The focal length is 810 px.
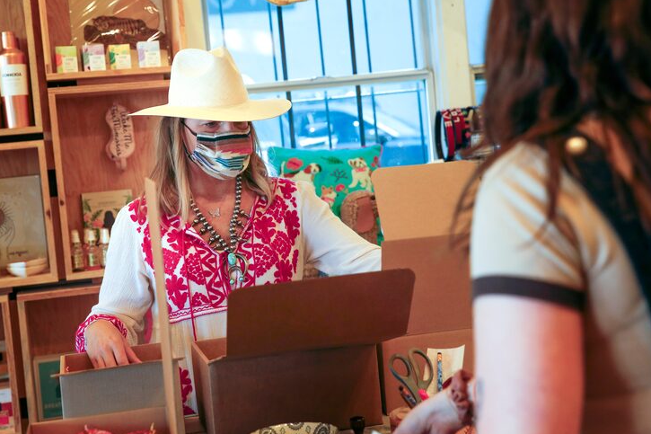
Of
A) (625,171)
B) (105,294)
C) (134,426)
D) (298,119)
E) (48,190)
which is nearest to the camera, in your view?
(625,171)

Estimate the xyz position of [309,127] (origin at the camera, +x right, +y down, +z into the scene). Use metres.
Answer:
(-0.08, -0.42, 3.76)

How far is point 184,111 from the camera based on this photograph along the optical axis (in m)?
2.12

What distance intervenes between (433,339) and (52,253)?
1.92m

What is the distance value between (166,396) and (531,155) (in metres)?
0.75

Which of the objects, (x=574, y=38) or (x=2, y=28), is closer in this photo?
(x=574, y=38)

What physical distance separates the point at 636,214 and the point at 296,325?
2.45 feet

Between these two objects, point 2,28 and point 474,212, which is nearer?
point 474,212

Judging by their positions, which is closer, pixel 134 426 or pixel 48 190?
pixel 134 426

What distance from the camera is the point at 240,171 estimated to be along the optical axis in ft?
7.05

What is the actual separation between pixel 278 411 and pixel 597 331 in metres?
0.80

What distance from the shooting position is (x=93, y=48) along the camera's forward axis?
3.04m

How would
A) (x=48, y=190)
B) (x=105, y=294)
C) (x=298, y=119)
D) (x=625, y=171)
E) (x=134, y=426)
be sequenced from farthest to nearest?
(x=298, y=119)
(x=48, y=190)
(x=105, y=294)
(x=134, y=426)
(x=625, y=171)

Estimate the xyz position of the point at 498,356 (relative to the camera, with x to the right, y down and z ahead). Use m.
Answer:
(0.13, 0.11, 0.63)

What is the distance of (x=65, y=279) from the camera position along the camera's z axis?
3.10 m

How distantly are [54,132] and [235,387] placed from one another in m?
1.91

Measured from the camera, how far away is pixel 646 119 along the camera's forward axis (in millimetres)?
658

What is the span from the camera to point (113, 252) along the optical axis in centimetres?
213

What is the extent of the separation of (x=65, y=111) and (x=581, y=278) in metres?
2.87

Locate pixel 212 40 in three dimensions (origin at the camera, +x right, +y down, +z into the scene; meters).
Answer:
(-0.51, -0.79, 3.64)

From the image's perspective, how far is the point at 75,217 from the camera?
320cm

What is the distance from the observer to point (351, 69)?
381 centimetres

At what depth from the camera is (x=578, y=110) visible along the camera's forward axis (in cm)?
67
